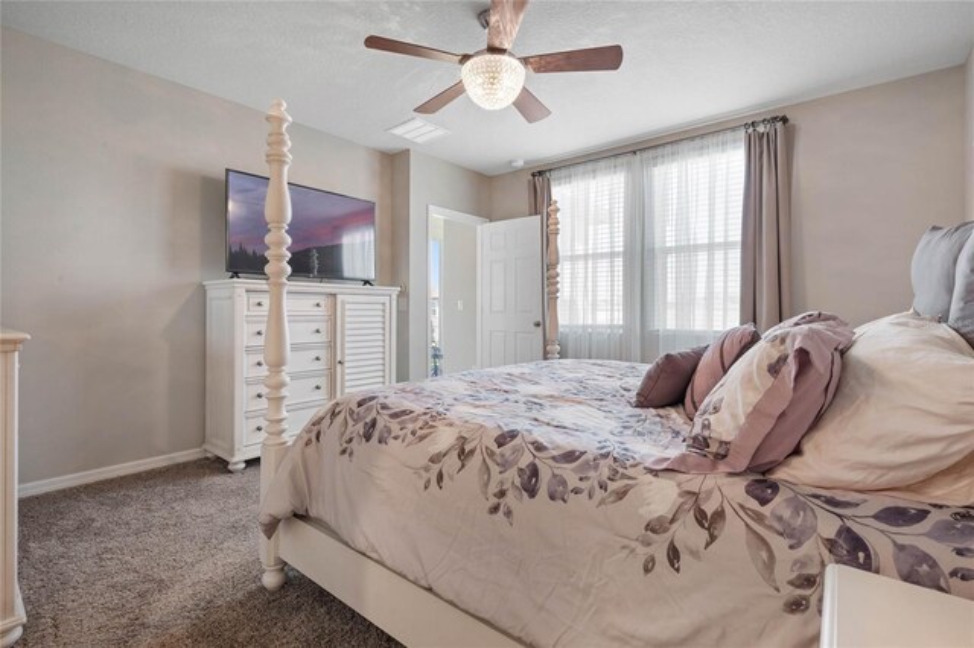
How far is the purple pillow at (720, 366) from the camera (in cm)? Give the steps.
Edge pixels: (750, 324), (682, 406)
Actual size ≈ 34.0 cm
Apparent size = √((750 − 682)² + (406 − 324)²) = 107 px
Focal length ≈ 460 px
Depth = focal length × actual size / apparent size = 460 × 34.0 / 107 = 146.2 cm
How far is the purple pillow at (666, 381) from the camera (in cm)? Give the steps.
Edge pixels: (635, 406), (707, 346)
Actual size ≈ 32.4 cm
Apparent size = √((707 − 635)² + (406 − 346)²) = 94 px
Depth = focal length × actual size / apparent size = 460 × 32.4 / 94 = 158.6 cm
